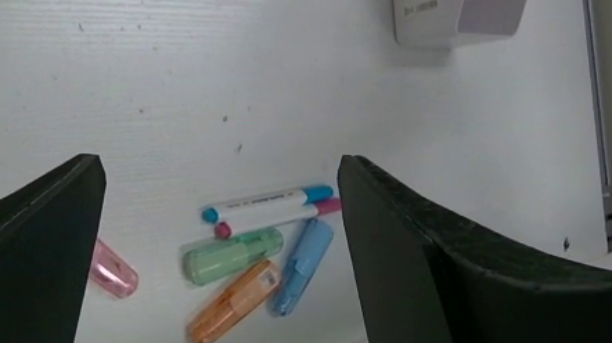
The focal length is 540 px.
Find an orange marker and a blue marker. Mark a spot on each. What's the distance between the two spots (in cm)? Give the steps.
Orange marker: at (254, 286), depth ≈ 42.0 cm
Blue marker: at (315, 241), depth ≈ 45.3 cm
Difference in the image plane ≈ 5.9 cm
Depth difference = 45.3 - 42.0 = 3.3 cm
Total distance = sqrt(difference in the image plane^2 + depth difference^2) = sqrt(5.9^2 + 3.3^2) = 6.8 cm
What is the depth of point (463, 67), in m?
0.59
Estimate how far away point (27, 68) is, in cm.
36.1
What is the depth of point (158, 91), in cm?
40.7
